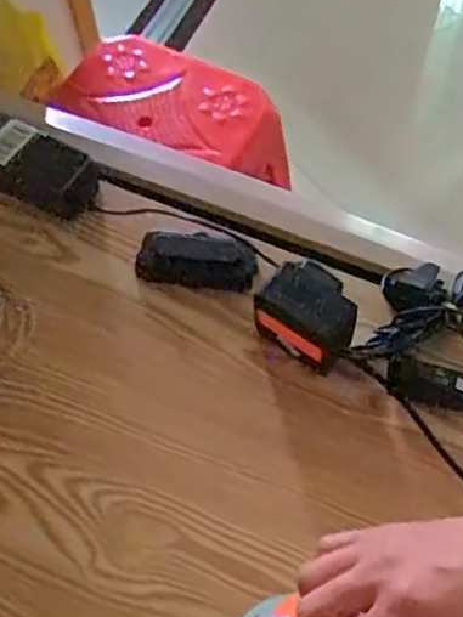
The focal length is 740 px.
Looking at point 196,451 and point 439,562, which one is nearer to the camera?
point 439,562

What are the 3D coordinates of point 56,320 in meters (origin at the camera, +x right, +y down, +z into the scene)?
(-0.155, 0.011, 0.679)

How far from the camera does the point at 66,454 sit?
0.622m

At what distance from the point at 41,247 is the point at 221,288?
176mm

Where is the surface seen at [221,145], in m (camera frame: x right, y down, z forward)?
(-0.012, -0.235, 1.072)

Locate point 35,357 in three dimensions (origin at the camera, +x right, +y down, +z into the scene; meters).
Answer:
(-0.169, 0.043, 0.664)

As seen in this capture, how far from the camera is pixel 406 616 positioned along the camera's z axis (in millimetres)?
322

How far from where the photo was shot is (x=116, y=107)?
105.6 cm

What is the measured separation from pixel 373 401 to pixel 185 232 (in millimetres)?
232

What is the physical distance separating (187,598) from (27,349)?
257mm

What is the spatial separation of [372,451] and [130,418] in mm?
206

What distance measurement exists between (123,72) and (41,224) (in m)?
0.464

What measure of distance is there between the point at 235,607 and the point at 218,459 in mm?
117

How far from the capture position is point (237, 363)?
659 millimetres

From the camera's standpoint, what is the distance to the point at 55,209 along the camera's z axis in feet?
2.386

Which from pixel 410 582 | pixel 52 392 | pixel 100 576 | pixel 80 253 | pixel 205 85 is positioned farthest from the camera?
pixel 205 85

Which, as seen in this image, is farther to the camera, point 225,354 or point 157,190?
point 157,190

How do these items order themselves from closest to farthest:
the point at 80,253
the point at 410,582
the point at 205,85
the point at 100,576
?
the point at 410,582 → the point at 100,576 → the point at 80,253 → the point at 205,85

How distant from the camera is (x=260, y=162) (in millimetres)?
1101

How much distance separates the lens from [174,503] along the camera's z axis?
0.595 meters

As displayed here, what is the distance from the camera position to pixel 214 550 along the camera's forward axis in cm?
57.5

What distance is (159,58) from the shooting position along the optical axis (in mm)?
1094

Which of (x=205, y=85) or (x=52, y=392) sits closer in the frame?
(x=52, y=392)
